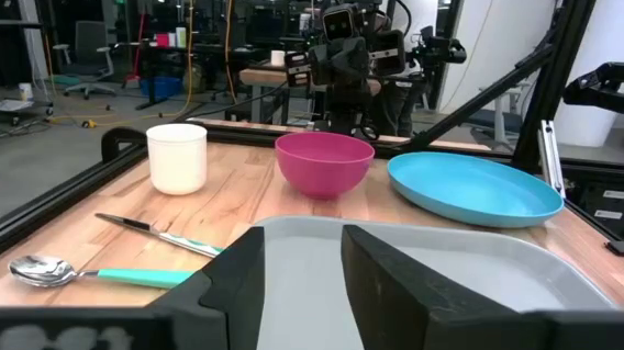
how far left right up down to get on the spoon
Options: 22.4 cm left / 13.7 cm up | 22.4 cm right / 13.7 cm down | 22.4 cm left / 13.7 cm down | 22.4 cm right / 13.7 cm up
-> 22.4 cm left / 13.7 cm down
Looking down the gripper's axis, how far ahead of the tips is the cup at pixel <180, 170>?
Options: 38.2 cm | 54.9 cm
-> 38.2 cm
how much the gripper must go left-right, up-down and front-back for touching the knife?
Options: 9.6 cm right / 15.0 cm down / 24.9 cm forward | 9.6 cm left / 15.0 cm up / 24.9 cm forward | 9.6 cm right / 15.0 cm up / 24.9 cm forward | 9.6 cm left / 15.0 cm down / 24.9 cm forward
-> 9.6 cm left / 15.0 cm down / 24.9 cm forward
How far must I push the gripper forward so the fingertips line up with the spoon?
Options: 18.3 cm | 31.6 cm
-> 18.3 cm
Is the tray at pixel <510, 270> beyond where the jaws end up after a 13 cm advance along their pointing direction?
Options: Yes | No
-> Yes
Should you shift left or right to be lined up with the cup at pixel <180, 170>?
Options: left | right
-> left
